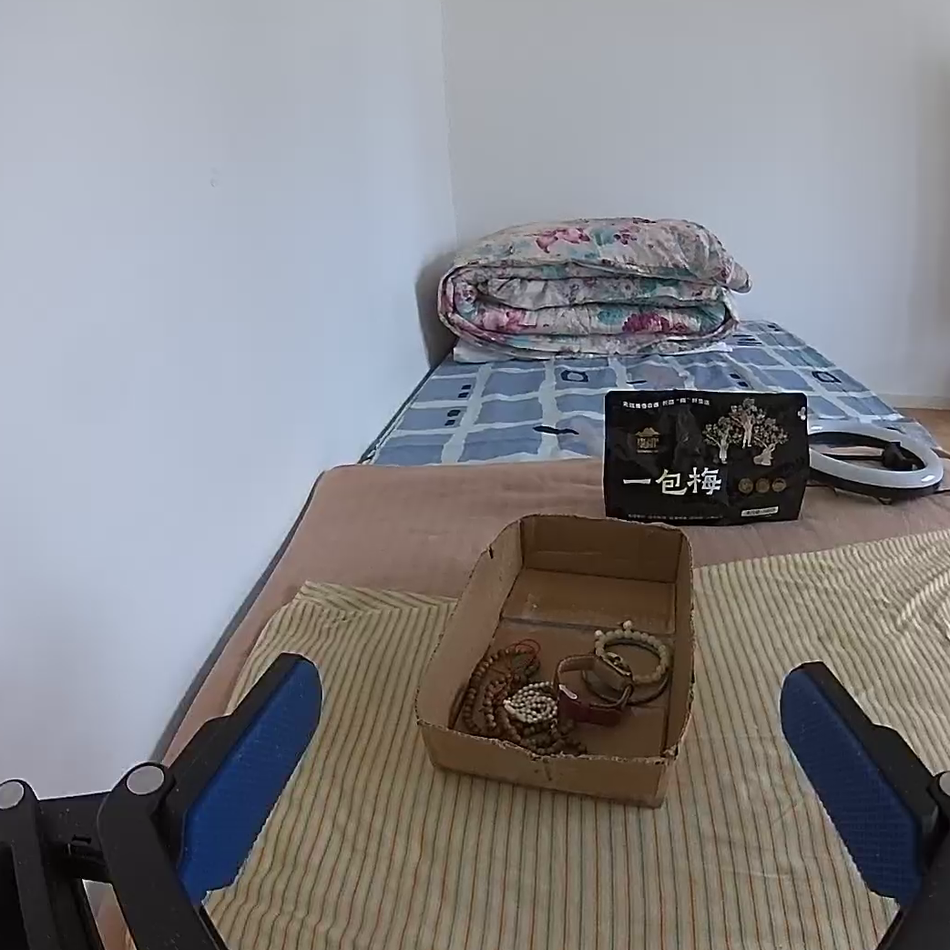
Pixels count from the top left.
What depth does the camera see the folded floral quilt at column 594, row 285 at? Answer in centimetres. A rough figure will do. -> around 124 centimetres
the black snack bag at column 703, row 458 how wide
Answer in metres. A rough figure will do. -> around 0.15 metres
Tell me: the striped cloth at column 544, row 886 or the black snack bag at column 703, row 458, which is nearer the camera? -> the striped cloth
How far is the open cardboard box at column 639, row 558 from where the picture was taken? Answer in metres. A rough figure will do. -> around 0.53 metres
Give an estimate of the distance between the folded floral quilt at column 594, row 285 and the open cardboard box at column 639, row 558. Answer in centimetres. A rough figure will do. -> around 91 centimetres
